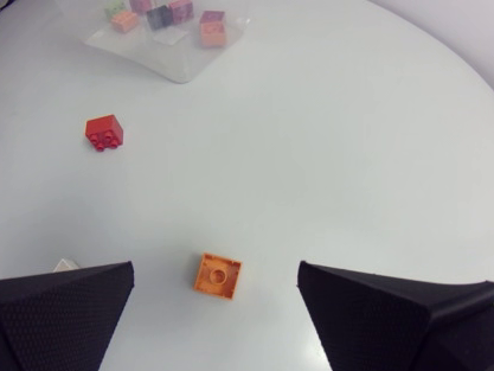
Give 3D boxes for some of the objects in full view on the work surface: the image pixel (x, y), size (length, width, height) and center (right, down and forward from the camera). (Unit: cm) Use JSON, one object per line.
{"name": "orange toy block", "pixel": [217, 275], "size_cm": [3.3, 3.2, 2.0], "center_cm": [-2.3, 7.4, 21.0]}
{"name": "red toy block", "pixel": [106, 132], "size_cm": [3.3, 2.4, 3.2], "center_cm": [-14.3, -5.3, 24.8]}

